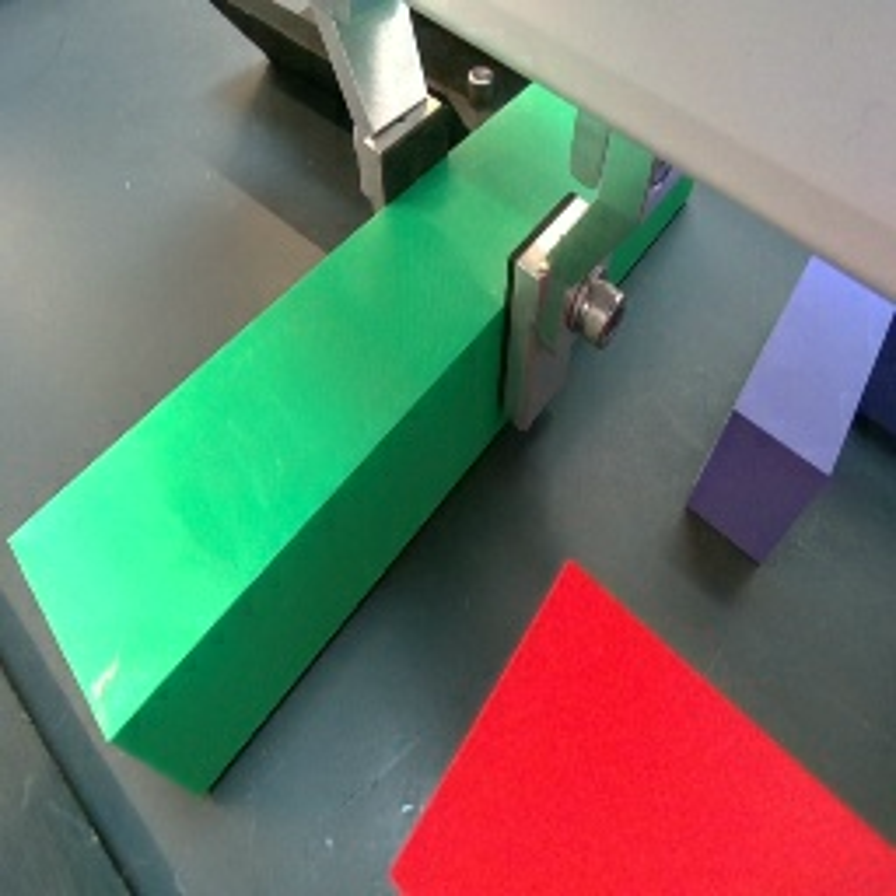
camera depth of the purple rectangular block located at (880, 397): 14.3 centimetres.
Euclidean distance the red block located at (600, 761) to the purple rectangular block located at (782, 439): 8.5 centimetres.
